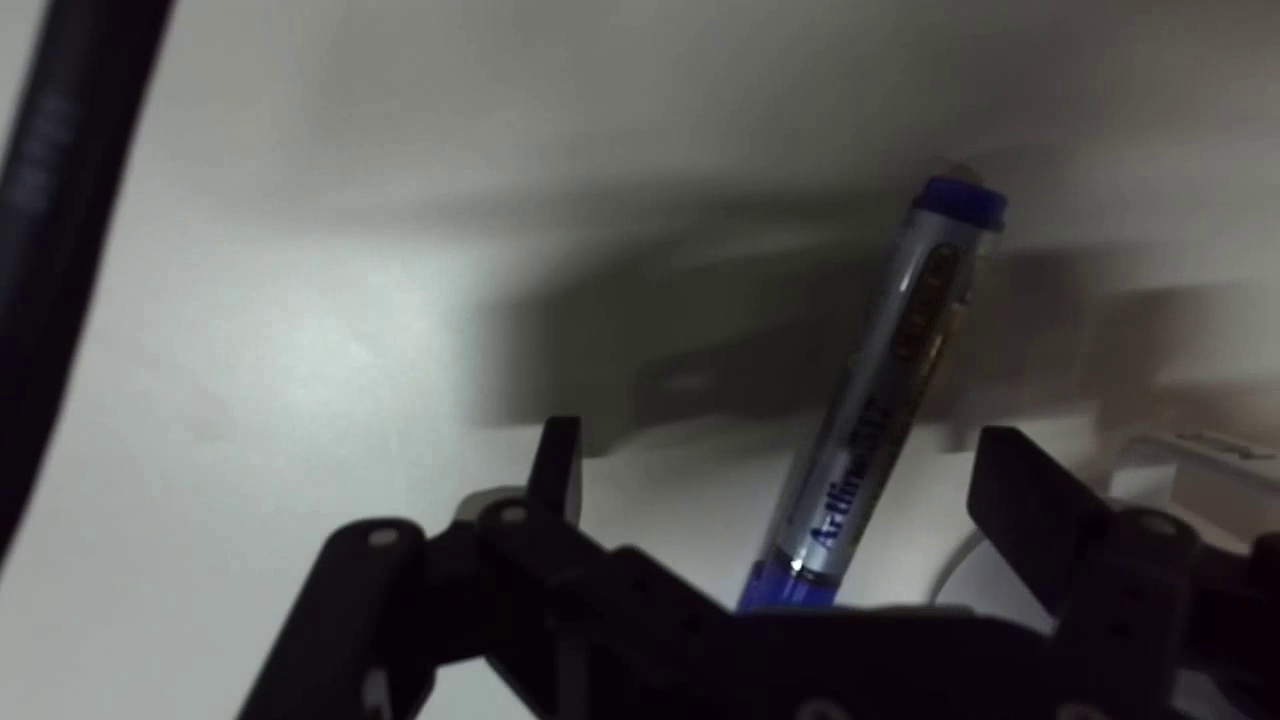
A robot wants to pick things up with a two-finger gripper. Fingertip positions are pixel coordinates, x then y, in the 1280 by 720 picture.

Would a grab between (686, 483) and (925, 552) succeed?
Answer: Yes

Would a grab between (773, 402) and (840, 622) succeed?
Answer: No

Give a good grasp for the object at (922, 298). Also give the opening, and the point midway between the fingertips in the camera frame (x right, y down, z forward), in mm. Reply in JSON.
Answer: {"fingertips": [[778, 382], [934, 432]], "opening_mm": 40, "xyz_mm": [50, 10, 170]}

